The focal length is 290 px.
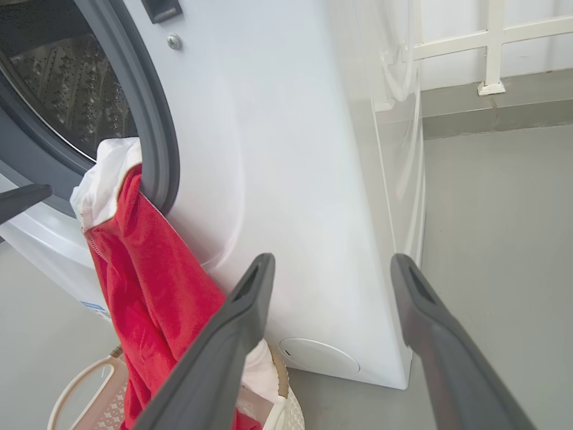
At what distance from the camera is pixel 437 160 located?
2.625ft

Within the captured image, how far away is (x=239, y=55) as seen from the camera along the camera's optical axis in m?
0.16

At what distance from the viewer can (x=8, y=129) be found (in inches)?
15.42

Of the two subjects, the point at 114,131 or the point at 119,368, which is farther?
the point at 114,131

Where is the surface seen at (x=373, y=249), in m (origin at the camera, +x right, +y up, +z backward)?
(0.065, -0.025, -0.214)

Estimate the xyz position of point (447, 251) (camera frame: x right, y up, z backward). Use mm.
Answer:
(310, -68, -533)

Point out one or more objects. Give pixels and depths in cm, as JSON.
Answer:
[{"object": "white railing", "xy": [490, 48], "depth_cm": 81.2}, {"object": "round filter cover", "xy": [317, 358], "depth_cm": 37.1}]

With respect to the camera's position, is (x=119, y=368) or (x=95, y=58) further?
(x=95, y=58)

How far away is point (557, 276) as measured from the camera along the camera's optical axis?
0.42 meters

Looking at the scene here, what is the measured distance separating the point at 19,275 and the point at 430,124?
4.987 ft

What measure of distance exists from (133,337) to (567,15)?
4.015 feet

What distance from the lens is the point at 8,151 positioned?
0.38 m

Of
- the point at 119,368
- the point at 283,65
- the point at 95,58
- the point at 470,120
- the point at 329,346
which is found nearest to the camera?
the point at 283,65

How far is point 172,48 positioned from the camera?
190mm

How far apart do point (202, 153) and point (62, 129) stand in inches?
13.11

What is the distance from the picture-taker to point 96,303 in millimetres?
548

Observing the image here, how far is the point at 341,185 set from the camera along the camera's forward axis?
18.8 cm

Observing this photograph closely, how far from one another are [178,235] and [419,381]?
0.37 meters
